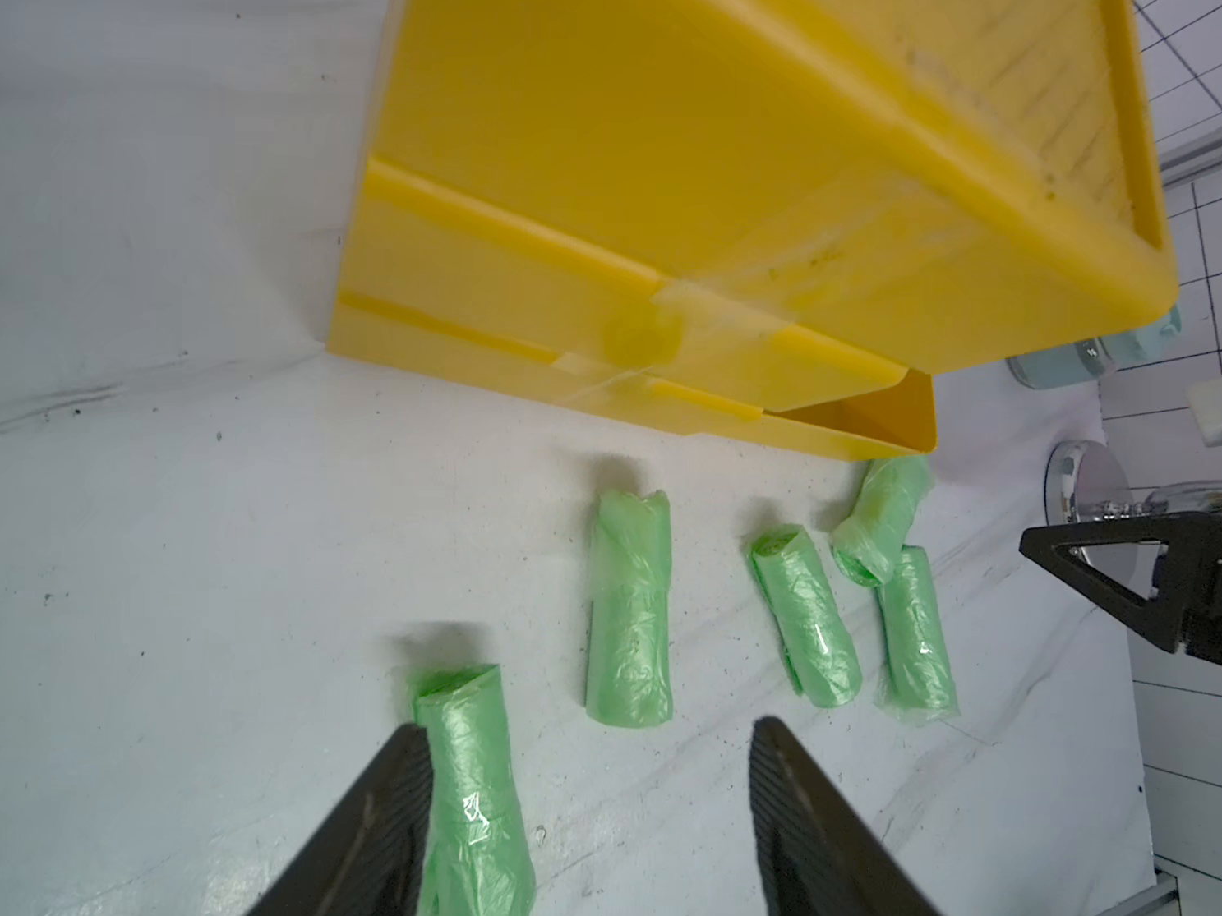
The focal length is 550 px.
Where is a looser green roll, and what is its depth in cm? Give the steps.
Location: (822, 654)
Opposite edges: (779, 626), (837, 606)
Span in pixels = sqrt((837 - 779)^2 + (626 - 606)^2) = 61 px
True span ≈ 3.7 cm
Distance = focal length * true span / span in pixels = 550 * 3.7 / 61 = 33.4 cm
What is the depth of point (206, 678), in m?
0.217
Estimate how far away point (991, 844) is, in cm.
44.4
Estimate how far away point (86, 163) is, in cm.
22.2
